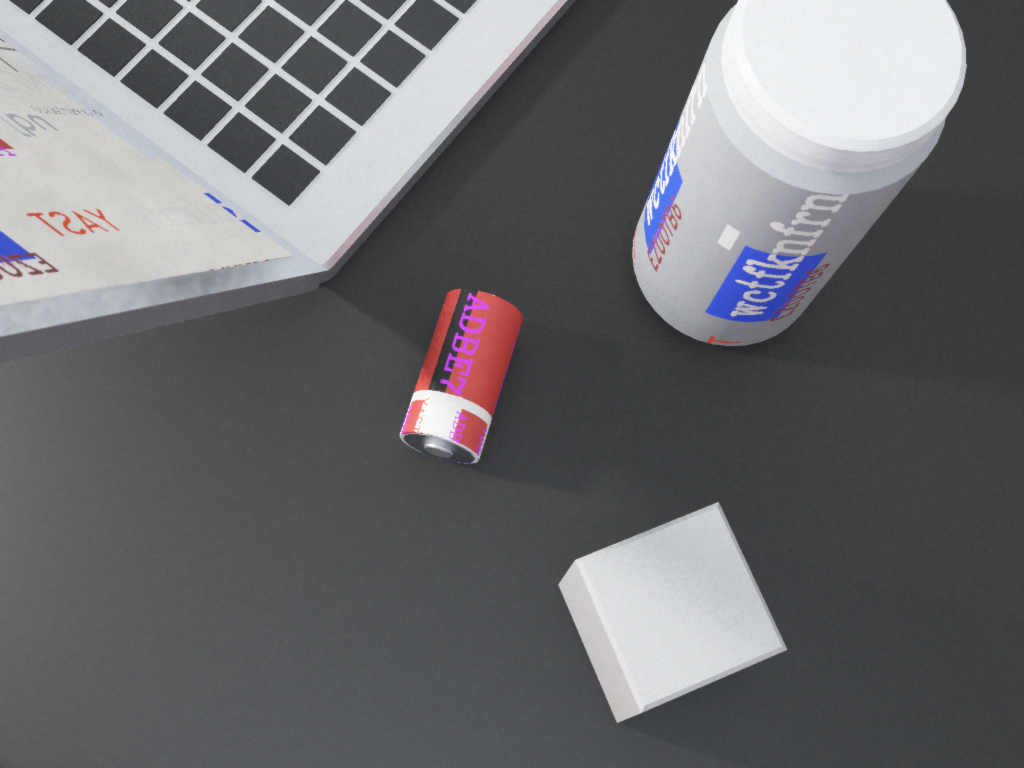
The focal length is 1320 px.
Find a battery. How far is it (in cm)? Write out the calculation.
Pixel: (462, 376)
Edge pixels: (435, 457), (490, 294)
Apparent size = sqrt((490 - 435)**2 + (457 - 294)**2) = 172 px
Physical size ~ 5.4 cm
Depth = focal length * physical size / apparent size = 1320 * 5.4 / 172 = 41.4 cm
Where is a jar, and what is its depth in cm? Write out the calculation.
Pixel: (791, 156)
Edge pixels: (681, 114), (893, 198)
Apparent size = sqrt((893 - 681)**2 + (198 - 114)**2) = 228 px
Physical size ~ 6.1 cm
Depth = focal length * physical size / apparent size = 1320 * 6.1 / 228 = 35.3 cm
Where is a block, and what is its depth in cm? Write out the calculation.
Pixel: (669, 611)
Edge pixels: (637, 535), (701, 685)
Apparent size = sqrt((701 - 637)**2 + (685 - 535)**2) = 163 px
Physical size ~ 4.5 cm
Depth = focal length * physical size / apparent size = 1320 * 4.5 / 163 = 36.4 cm
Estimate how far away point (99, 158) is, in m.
0.395
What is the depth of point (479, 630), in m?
0.411
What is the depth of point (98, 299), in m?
0.313
